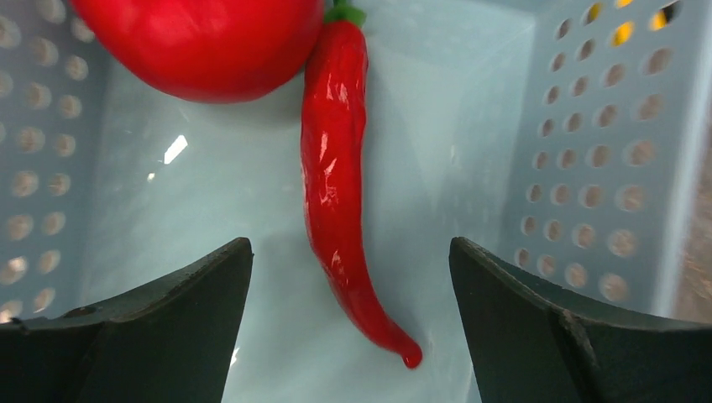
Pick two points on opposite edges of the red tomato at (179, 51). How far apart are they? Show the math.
Physical size: about 6.3 cm
Endpoints: (109, 51), (311, 51)
Size in the image = 311 - 109 = 202 px
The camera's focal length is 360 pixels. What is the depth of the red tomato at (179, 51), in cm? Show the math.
Distance = focal length * physical size / size in the image = 360 * 6.3 / 202 = 11.2 cm
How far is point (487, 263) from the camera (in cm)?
11.0
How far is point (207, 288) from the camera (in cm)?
10.3
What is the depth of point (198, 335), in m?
0.098
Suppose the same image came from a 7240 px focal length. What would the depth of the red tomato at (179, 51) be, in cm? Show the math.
Distance = focal length * physical size / size in the image = 7240 * 6.3 / 202 = 225.8 cm
